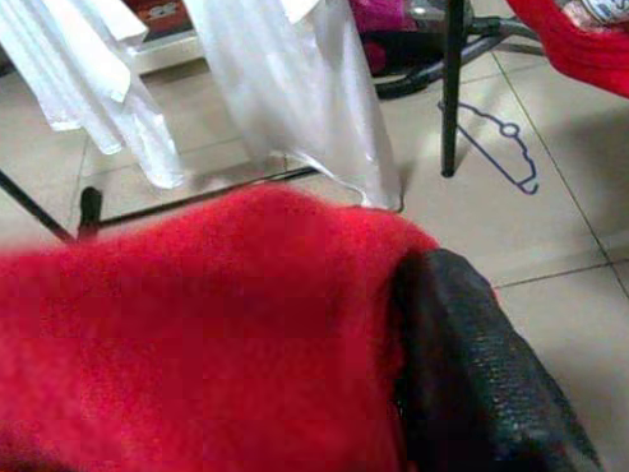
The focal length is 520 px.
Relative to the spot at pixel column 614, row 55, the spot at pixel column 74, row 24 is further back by 14 inches.
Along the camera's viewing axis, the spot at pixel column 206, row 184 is 46 inches out.
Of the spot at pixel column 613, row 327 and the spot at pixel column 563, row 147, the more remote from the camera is the spot at pixel column 563, row 147.
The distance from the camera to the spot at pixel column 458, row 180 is 40 inches.
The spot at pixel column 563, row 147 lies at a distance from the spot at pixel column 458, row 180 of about 9 inches.
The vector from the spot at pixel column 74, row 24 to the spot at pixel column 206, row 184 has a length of 24 inches.
